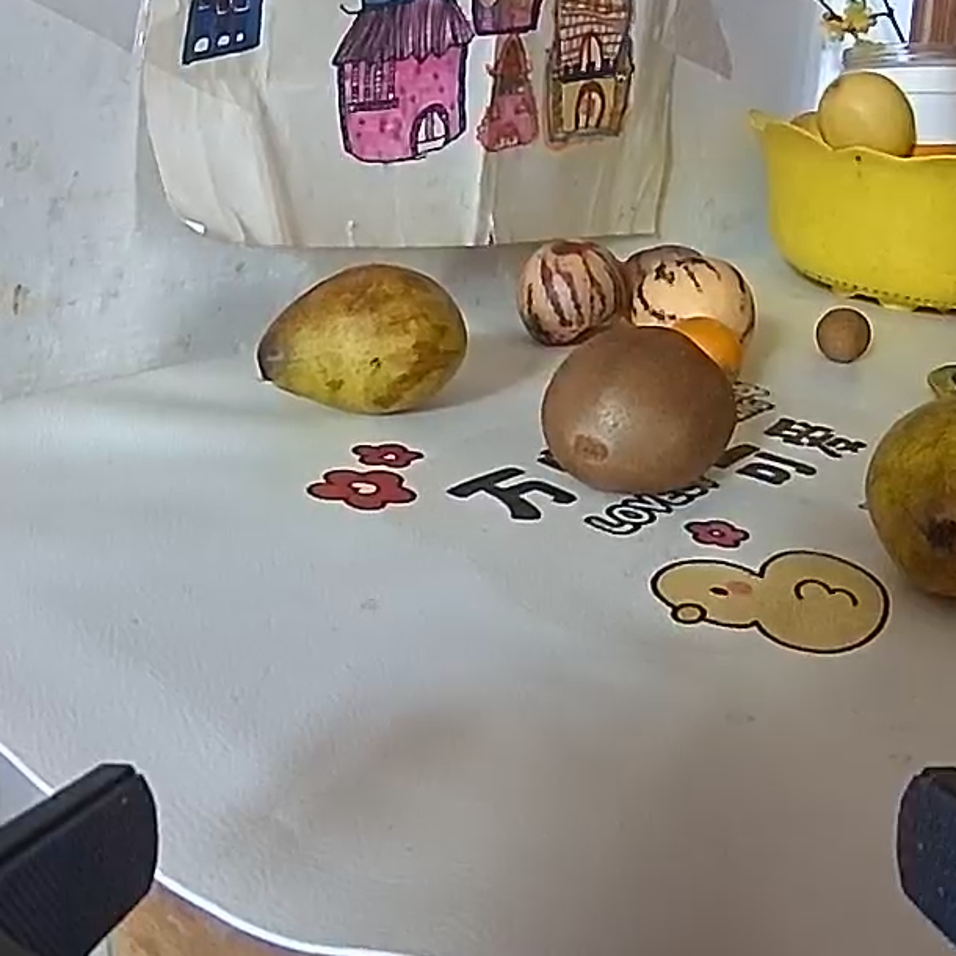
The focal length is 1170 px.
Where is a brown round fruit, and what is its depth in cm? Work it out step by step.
Position in the image: (633, 408)
Edge pixels: (543, 409), (735, 409)
Span in pixels = 735 - 543 = 192 px
Real span ~ 6.1 cm
Depth = focal length * real span / span in pixels = 1170 * 6.1 / 192 = 37.2 cm
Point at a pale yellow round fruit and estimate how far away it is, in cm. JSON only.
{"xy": [869, 112], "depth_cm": 61.0}
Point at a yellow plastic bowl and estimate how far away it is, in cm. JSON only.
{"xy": [920, 231], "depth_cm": 63.7}
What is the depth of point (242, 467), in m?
0.348
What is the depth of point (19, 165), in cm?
35.9
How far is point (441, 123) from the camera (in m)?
0.506
